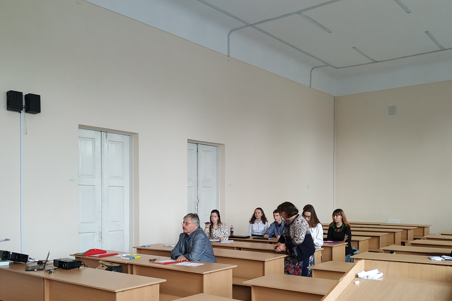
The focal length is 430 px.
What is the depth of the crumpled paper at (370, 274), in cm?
251.5
